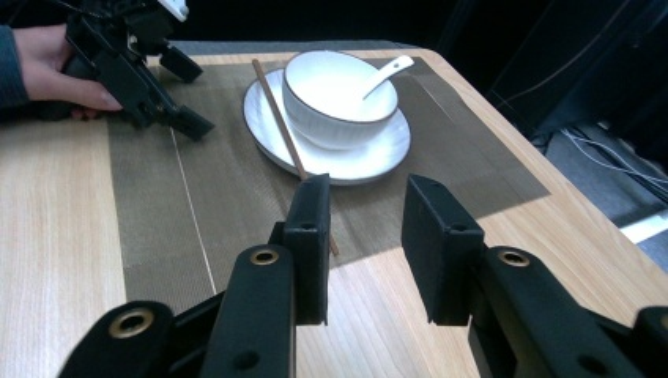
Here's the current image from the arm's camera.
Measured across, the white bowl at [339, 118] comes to 11.1 cm.
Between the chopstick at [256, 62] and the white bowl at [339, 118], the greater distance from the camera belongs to the chopstick.
